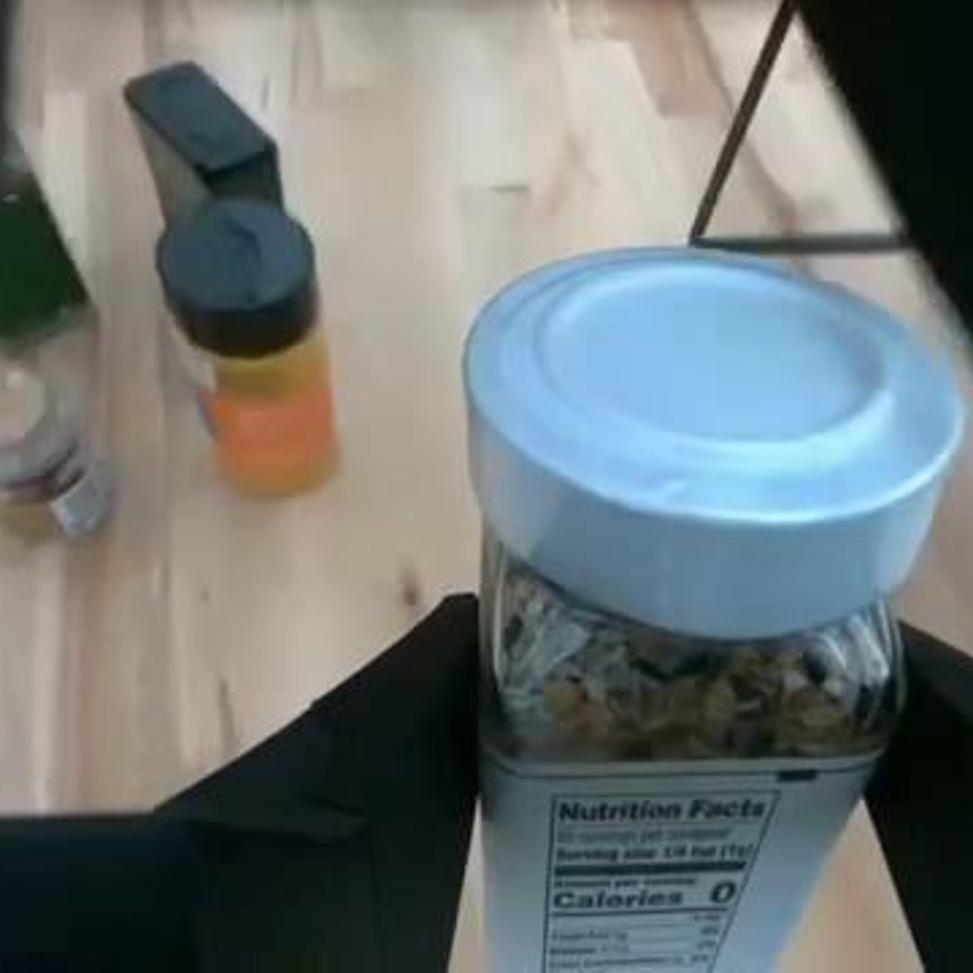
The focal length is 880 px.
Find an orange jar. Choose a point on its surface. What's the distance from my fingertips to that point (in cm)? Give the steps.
Where the fingertips would meet: pixel (675, 643), depth ≈ 10.9 cm
Orange jar: pixel (236, 255), depth ≈ 25.5 cm
Ahead = object depth − fingertip depth = 25.5 − 10.9 = 14.6 cm
Right of the fingertips ≈ -11.4 cm
Down from the fingertips ≈ -8.8 cm
Total distance = √(ahead² + right² + down²) = √(14.6² + (-11.4)² + (-8.8)²) = 20.5 cm
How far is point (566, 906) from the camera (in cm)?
9.6
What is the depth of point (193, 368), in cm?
27.6
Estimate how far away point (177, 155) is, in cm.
31.2
